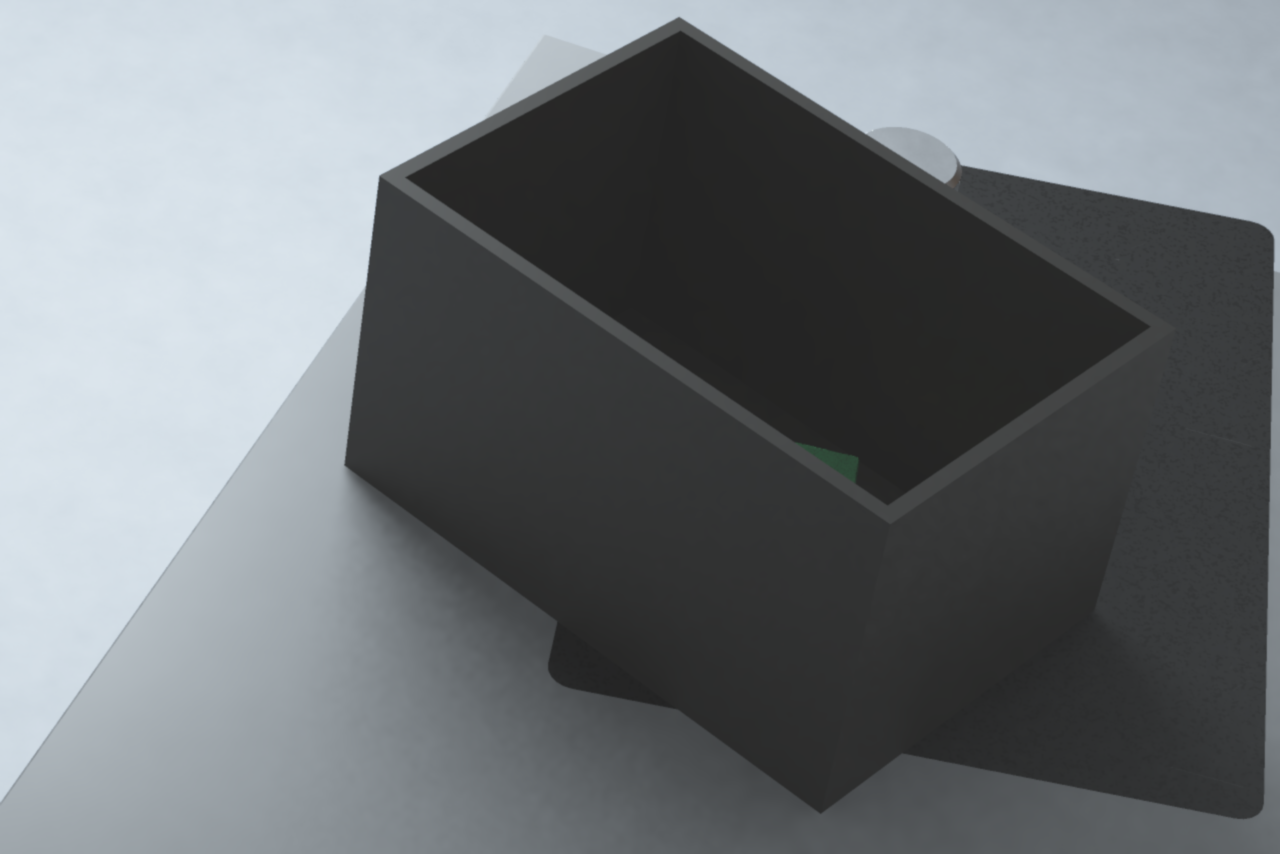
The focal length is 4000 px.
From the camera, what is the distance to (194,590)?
231.0cm

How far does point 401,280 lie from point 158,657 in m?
0.256

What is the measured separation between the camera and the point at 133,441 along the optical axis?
334.3 centimetres

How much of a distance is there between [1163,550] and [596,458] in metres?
0.410

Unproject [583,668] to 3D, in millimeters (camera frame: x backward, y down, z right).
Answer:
(-2305, 139, -33)

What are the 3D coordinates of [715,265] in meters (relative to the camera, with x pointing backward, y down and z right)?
(-2.490, -0.101, 0.047)

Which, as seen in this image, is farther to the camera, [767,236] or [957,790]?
[767,236]

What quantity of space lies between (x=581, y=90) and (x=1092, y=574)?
418 mm

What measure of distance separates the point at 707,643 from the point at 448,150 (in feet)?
1.054

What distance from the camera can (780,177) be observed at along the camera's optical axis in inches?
95.15

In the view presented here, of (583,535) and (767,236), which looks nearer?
(583,535)

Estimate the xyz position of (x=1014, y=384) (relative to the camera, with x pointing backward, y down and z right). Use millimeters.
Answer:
(-2356, -25, 221)

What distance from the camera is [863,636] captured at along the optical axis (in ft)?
7.067

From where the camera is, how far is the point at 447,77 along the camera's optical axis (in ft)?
12.469

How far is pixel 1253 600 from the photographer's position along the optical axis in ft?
7.980

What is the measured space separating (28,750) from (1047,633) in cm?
99.8

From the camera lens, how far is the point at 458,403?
2.309m

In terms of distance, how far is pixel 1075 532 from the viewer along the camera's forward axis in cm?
231.3

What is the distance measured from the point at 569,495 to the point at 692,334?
11.20 inches

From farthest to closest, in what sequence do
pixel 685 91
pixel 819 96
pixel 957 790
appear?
pixel 819 96, pixel 685 91, pixel 957 790

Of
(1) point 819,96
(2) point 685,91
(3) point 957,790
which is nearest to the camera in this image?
(3) point 957,790

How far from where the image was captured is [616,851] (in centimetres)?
219.9

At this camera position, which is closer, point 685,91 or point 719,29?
point 685,91
